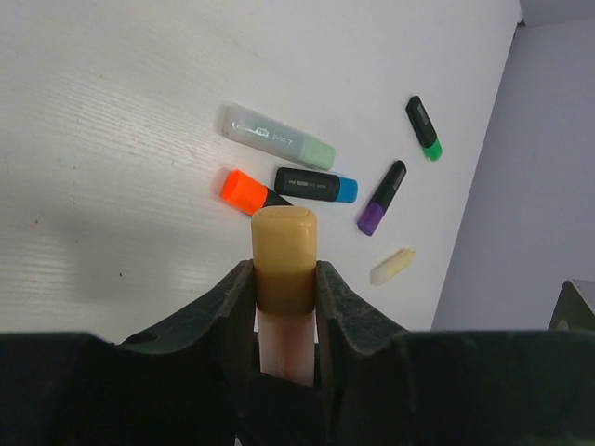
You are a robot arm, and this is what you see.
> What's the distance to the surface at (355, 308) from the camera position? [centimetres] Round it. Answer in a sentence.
It's roughly 9 cm from the lens.
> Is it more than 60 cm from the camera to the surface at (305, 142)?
No.
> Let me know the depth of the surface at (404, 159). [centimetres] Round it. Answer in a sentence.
It's about 47 cm away.
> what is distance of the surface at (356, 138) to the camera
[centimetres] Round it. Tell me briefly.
39 cm or so.
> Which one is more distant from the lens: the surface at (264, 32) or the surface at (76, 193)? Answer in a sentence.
I think the surface at (264, 32).
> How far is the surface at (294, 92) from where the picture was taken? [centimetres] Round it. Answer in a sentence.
The surface at (294, 92) sits about 31 cm away.
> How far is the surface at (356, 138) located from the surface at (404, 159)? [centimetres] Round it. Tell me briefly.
Around 11 cm.
